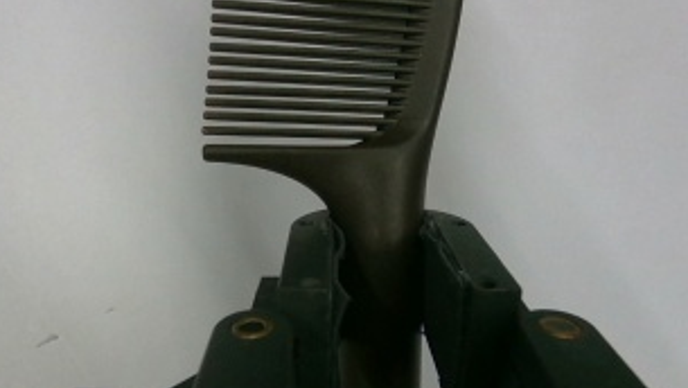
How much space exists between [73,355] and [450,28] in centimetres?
13.6

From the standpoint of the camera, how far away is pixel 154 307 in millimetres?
147

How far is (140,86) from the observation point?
158mm

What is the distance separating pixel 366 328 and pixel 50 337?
109 millimetres

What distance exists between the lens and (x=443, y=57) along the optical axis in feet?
0.265

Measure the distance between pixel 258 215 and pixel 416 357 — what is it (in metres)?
0.085

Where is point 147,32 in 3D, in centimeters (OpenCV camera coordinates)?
(-6.4, -5.2, 16.1)

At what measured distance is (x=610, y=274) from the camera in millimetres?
178

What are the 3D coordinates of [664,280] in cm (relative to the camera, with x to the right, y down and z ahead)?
(11.9, 3.2, 18.2)

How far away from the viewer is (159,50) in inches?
6.34

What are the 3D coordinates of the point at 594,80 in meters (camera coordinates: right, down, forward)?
(0.095, -0.043, 0.190)

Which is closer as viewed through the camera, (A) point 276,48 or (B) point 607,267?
(A) point 276,48

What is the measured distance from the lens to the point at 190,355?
0.482 ft

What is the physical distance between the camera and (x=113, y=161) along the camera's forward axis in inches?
6.00

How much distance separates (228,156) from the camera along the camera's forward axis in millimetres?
78

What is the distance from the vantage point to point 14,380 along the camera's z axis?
0.137 metres

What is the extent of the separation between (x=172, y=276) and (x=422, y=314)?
0.303 feet

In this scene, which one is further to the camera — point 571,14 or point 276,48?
point 571,14

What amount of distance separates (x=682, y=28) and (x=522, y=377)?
0.200 m

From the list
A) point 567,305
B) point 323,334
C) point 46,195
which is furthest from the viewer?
point 567,305

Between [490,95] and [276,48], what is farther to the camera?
[490,95]

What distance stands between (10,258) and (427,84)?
0.438 ft

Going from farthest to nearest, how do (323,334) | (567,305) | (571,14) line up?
(571,14) → (567,305) → (323,334)
